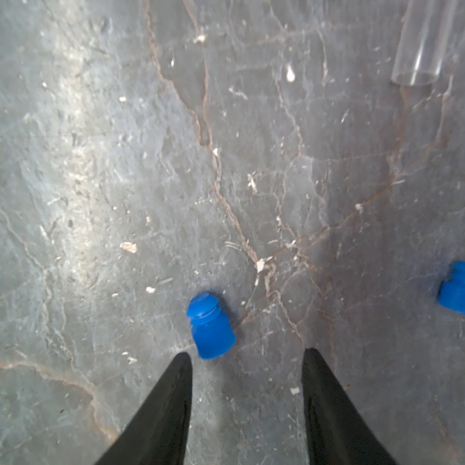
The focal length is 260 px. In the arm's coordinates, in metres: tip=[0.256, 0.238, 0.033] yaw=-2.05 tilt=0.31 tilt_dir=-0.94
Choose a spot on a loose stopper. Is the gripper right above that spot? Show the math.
Loose stopper: pixel (211, 326)
Going straight down, the gripper lands at: (237, 335)
Offset right in the image ≈ -0.012 m
Offset up in the image ≈ 0.010 m
Image right, in the arm's axes = (cos(yaw), sin(yaw)) = (cos(-2.05), sin(-2.05)) = (-0.461, -0.887)
Image up, in the arm's axes = (-sin(yaw), cos(yaw)) = (0.887, -0.461)
Move = offset right × image right + offset up × image up = -0.012 × (-0.461, -0.887) + 0.010 × (0.887, -0.461) = (0.014, 0.006) m
New position = tip + move = (0.256, 0.238) + (0.014, 0.006) = (0.270, 0.244) m
Distance to move = √(0.014² + 0.006²) = 0.015 m
Lined up (within 0.02 m)? 0.015 < 0.02, so yes
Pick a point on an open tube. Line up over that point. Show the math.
Open tube: pixel (417, 52)
Going straight down, the gripper lands at: (237, 335)
Offset right in the image ≈ 0.068 m
Offset up in the image ≈ 0.111 m
Image right, in the arm's axes = (cos(yaw), sin(yaw)) = (cos(-2.05), sin(-2.05)) = (-0.461, -0.887)
Image up, in the arm's axes = (-sin(yaw), cos(yaw)) = (0.887, -0.461)
Move = offset right × image right + offset up × image up = 0.068 × (-0.461, -0.887) + 0.111 × (0.887, -0.461) = (0.067, -0.111) m
New position = tip + move = (0.256, 0.238) + (0.067, -0.111) = (0.323, 0.127) m
Distance to move = √(0.067² + (-0.111)²) = 0.130 m
Lined up before the move (within 0.02 m)? 0.130 ≥ 0.02, so no
